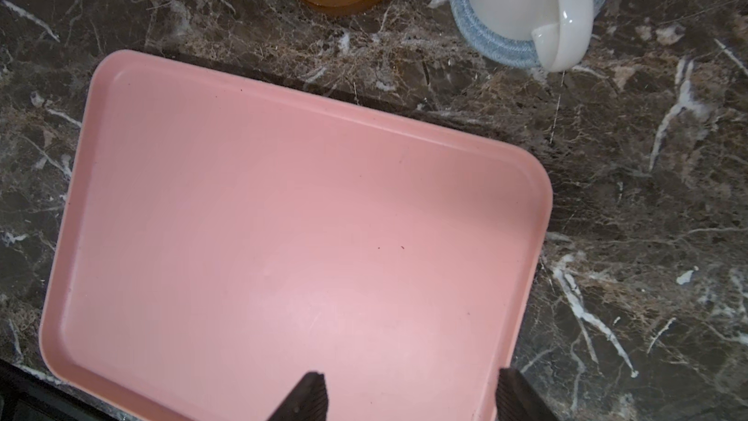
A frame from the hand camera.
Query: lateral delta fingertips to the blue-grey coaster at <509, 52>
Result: right: 6.9 cm
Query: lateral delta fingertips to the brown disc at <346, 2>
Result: left: 4.6 cm
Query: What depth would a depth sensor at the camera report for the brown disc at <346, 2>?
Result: 22.9 cm
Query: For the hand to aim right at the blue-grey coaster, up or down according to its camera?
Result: up
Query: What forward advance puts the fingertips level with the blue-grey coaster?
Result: 17.4 cm
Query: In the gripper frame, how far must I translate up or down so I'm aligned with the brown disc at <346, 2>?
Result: up: 11.4 cm
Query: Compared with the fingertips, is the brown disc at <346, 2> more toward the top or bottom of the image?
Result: top
